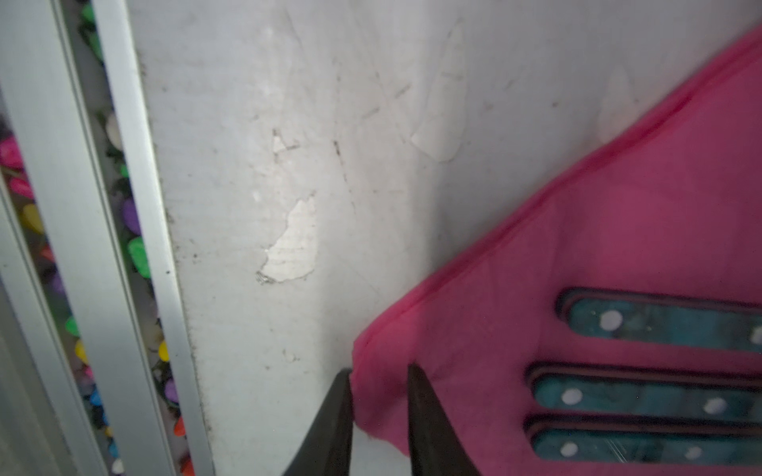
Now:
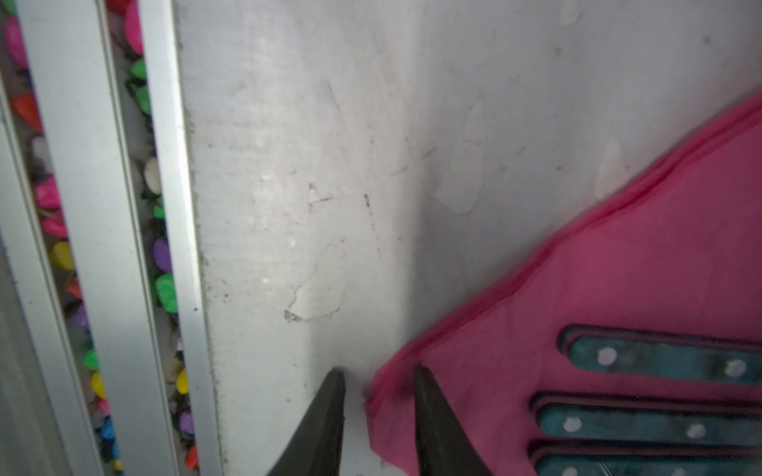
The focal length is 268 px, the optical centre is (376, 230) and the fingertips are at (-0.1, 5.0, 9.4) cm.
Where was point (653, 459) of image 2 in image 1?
[663, 436]
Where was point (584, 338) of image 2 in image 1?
[584, 300]
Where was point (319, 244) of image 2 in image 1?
[288, 198]
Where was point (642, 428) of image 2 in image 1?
[651, 402]
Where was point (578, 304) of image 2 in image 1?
[578, 262]
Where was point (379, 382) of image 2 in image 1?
[360, 350]
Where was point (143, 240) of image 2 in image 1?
[111, 200]
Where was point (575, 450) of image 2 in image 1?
[575, 424]
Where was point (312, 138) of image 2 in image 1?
[273, 77]
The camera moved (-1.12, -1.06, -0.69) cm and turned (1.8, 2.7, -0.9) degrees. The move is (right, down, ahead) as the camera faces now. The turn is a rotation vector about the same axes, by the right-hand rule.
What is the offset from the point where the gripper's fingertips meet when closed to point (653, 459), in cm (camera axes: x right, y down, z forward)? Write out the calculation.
In image 1: (663, 436)
Lens distortion: small, but non-square pixels can throw off triangulation
Depth by eye: about 10.4 cm
Right of the camera: about 10.8 cm
Down from the camera: about 8.4 cm
Offset = (right, down, depth) - fingertips = (10.8, 8.4, 10.4) - (-0.1, 5.0, 9.4) = (10.9, 3.4, 1.0) cm
Would the fingertips close on that exact spot? no
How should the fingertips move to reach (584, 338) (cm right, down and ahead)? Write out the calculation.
In image 1: (584, 300)
Lens distortion: small, but non-square pixels can throw off triangulation
Depth by eye: about 8.8 cm
Right of the camera: about 6.9 cm
Down from the camera: about 3.3 cm
Offset = (right, down, depth) - fingertips = (6.9, 3.3, 8.8) - (-0.1, 5.0, 9.4) = (7.0, -1.7, -0.6) cm
Would the fingertips close on that exact spot? no
